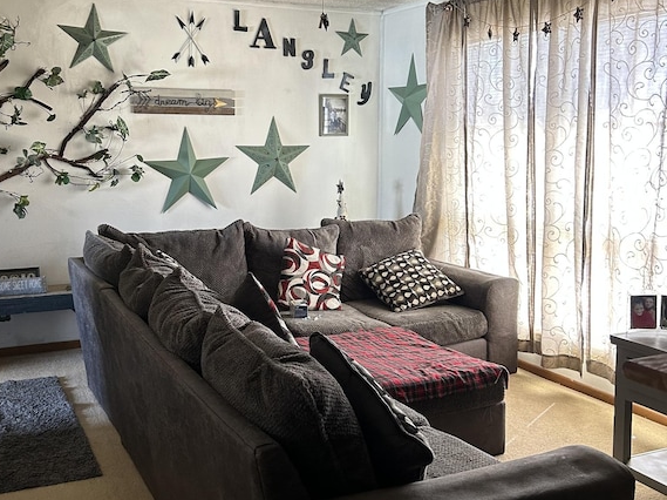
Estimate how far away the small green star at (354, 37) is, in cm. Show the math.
Opposite edges: (352, 19), (353, 51)
True span ≈ 24.8 cm
Apparent span = √((353 - 352)² + (51 - 19)²) = 32 px
Focal length ≈ 790 px
Depth = focal length · true span / apparent span = 790 · 24.8 / 32 = 612.2 cm
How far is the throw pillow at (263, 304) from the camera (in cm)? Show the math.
Opposite edges: (234, 294), (296, 344)
True span ≈ 34.3 cm
Apparent span = √((296 - 234)² + (344 - 294)²) = 80 px
Depth = focal length · true span / apparent span = 790 · 34.3 / 80 = 338.7 cm
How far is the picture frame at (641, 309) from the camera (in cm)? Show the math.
Opposite edges: (643, 294), (643, 329)
True span ≈ 15.4 cm
Apparent span = 329 - 294 = 35 px
Depth = focal length · true span / apparent span = 790 · 15.4 / 35 = 347.6 cm
